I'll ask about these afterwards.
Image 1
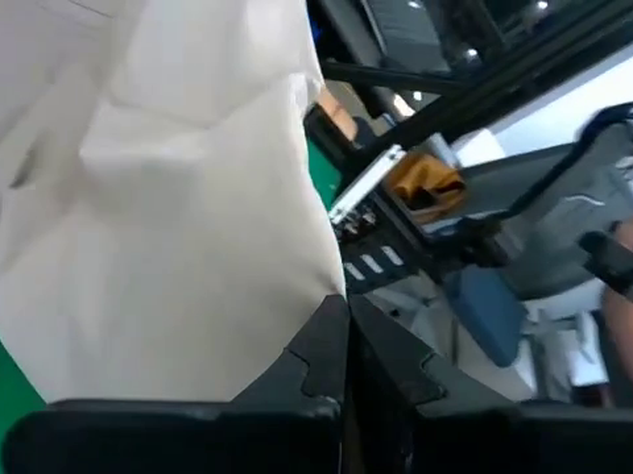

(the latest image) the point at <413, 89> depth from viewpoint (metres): 0.6
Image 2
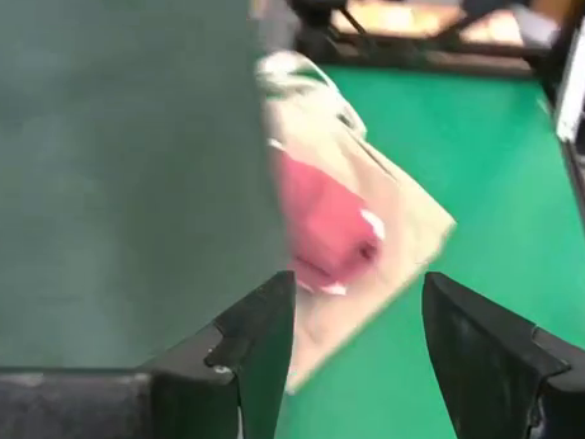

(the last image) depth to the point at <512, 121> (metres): 0.6
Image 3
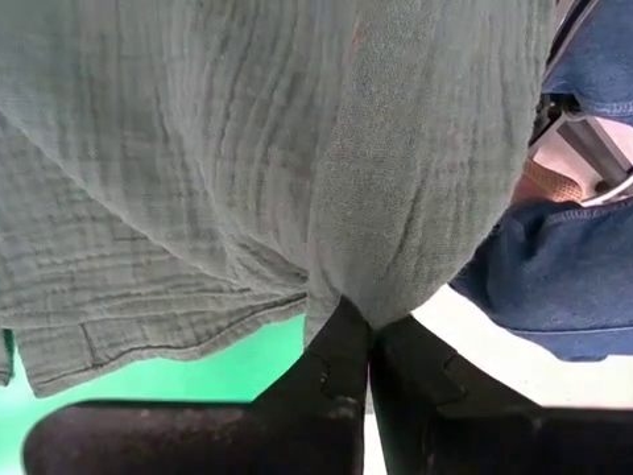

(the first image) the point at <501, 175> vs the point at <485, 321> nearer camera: point at <501, 175>
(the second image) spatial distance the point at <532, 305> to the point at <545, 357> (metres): 0.5
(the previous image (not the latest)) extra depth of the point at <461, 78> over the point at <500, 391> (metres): 0.6
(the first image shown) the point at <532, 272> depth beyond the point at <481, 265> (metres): 1.0
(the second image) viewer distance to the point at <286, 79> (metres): 0.6
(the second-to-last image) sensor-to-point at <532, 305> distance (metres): 0.4
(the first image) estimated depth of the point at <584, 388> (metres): 2.1
